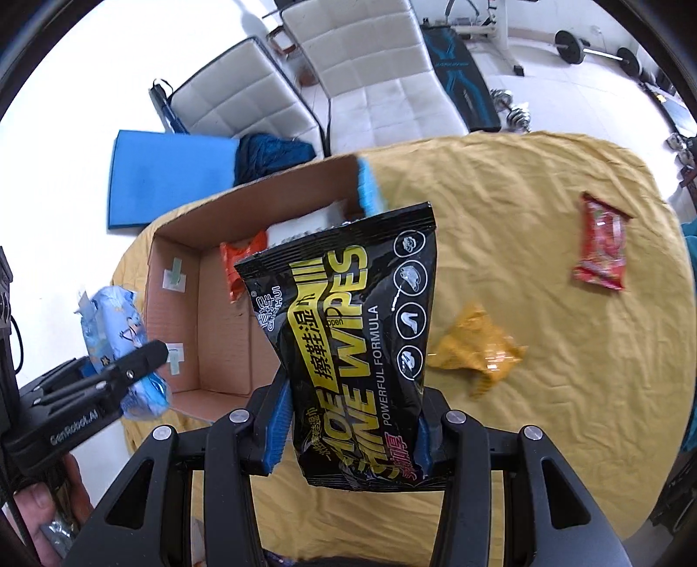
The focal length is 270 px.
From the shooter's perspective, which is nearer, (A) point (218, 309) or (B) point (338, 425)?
(B) point (338, 425)

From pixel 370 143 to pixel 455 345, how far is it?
2.198ft

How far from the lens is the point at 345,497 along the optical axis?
30.2cm

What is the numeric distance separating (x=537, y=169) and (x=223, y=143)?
2.769ft

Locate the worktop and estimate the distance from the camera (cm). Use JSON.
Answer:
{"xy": [545, 183], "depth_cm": 25.1}

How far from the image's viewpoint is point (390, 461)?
8.7 cm

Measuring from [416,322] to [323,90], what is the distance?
3.531 ft

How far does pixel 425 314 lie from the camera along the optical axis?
75 millimetres

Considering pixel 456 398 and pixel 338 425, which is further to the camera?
pixel 456 398

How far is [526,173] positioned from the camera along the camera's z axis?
26.2 centimetres

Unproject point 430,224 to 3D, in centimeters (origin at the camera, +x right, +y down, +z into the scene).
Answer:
(2.4, -2.1, 7.2)

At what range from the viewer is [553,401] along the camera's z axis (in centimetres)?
22.5

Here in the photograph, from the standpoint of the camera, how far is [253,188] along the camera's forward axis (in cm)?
28.0

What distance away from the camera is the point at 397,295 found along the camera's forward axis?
0.08m

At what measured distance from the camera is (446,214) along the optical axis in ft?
0.97

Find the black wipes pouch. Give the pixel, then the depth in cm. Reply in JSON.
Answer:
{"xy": [349, 332], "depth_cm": 8.1}

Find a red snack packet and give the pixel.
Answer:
(601, 249)

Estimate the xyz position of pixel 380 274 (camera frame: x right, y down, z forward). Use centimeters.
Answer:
(1.0, -0.6, 7.9)

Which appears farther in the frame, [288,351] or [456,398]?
[456,398]

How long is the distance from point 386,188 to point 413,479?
12.25 inches

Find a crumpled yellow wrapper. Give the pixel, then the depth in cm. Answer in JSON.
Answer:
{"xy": [479, 349], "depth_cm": 24.6}
